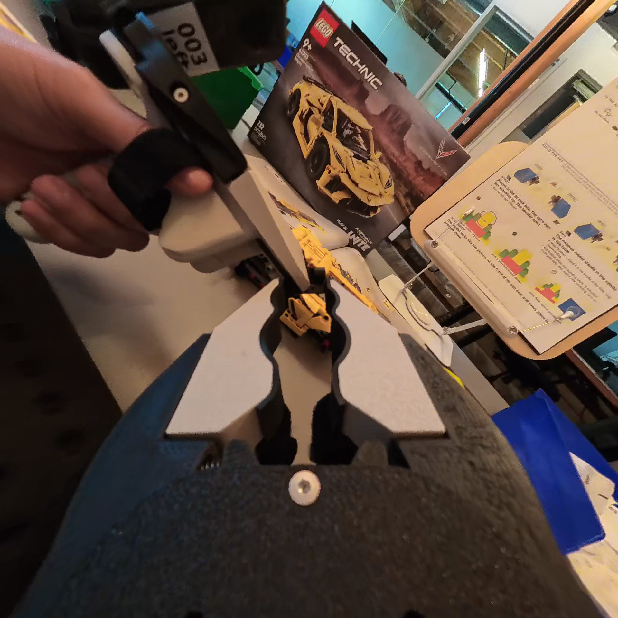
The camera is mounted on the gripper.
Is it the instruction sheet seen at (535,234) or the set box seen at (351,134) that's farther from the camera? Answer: I'd go with the set box.
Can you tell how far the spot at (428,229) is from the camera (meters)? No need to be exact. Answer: I'd say 0.48 m.
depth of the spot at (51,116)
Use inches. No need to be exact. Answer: Somewhere near 5 in.
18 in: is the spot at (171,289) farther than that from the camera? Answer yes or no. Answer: no
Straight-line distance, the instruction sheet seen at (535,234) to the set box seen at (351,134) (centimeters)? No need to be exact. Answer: About 38 cm, straight-line.
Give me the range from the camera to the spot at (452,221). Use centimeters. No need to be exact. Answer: Approximately 47 cm.
